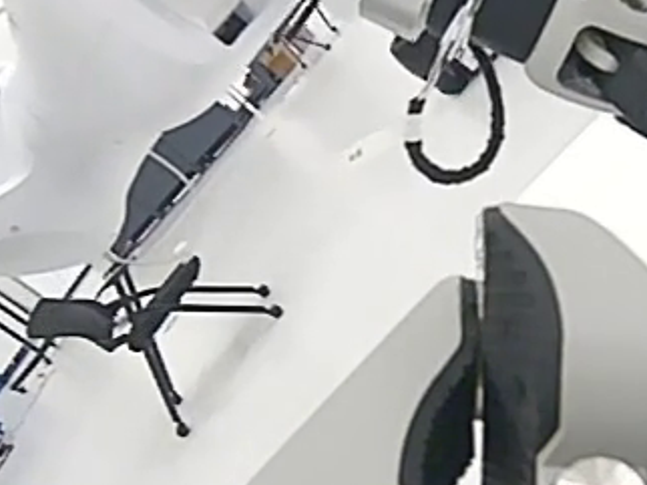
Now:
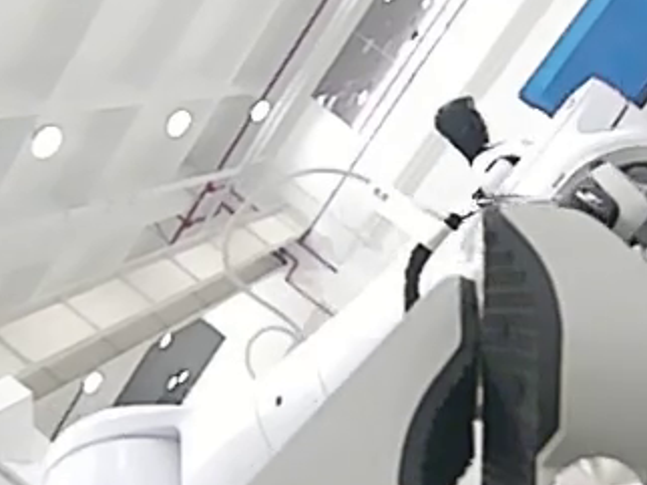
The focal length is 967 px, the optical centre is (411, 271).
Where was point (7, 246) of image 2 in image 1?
out of view
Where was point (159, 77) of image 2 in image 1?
out of view
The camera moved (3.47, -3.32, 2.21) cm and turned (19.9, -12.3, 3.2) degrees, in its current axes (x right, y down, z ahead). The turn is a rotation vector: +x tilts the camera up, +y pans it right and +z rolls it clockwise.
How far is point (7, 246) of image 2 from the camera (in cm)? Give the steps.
Match in image 1: out of view, so can't triangulate
Estimated depth ~ 561.8 cm
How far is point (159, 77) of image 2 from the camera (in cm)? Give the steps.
Match in image 1: out of view, so can't triangulate
Estimated depth ~ 601.0 cm
